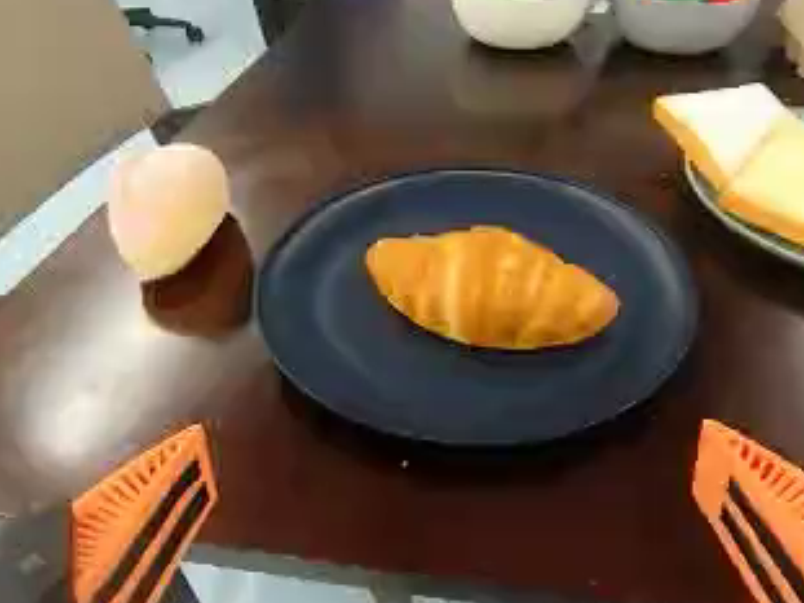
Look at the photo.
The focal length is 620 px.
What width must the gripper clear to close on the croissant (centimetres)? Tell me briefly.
Just about 6.7cm.

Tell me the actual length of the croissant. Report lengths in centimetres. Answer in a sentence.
My estimate is 12.7cm.

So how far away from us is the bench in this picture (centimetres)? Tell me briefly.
31.9cm from the camera.

